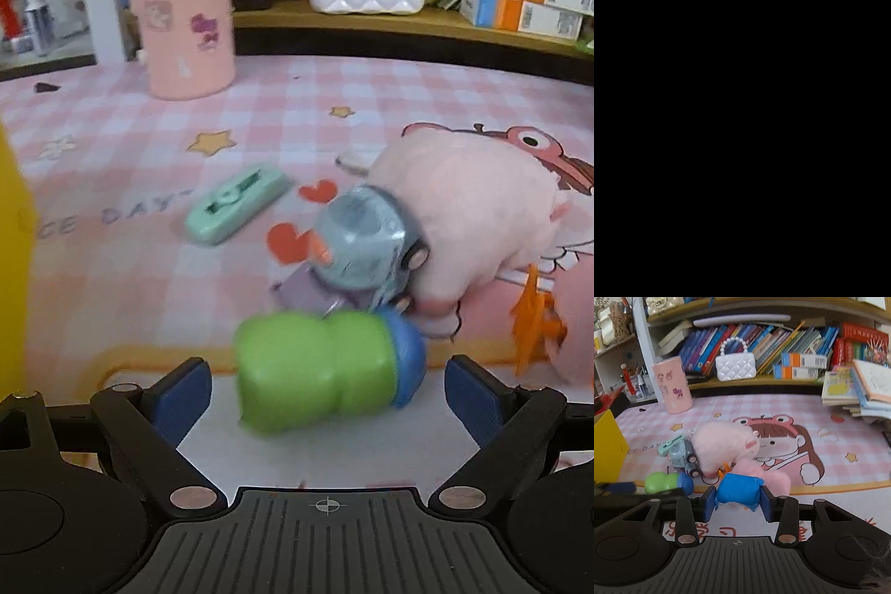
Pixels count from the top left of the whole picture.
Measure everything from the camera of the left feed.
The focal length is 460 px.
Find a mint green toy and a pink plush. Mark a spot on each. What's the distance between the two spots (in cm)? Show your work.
Mint green toy: at (236, 204), depth ≈ 26.4 cm
Pink plush: at (469, 210), depth ≈ 19.7 cm
Offset across the image ≈ 11.7 cm
Depth offset = 26.4 − 19.7 = 6.7 cm
Distance = √(offset across the image² + depth offset²) = √(11.7² + 6.7²) = 13.5 cm
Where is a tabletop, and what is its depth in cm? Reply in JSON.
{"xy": [389, 106], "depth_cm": 38.9}
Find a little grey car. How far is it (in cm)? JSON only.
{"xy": [365, 247], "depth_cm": 18.3}
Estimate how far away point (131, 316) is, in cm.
22.3
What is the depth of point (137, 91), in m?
0.41
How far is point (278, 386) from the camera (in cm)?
16.2
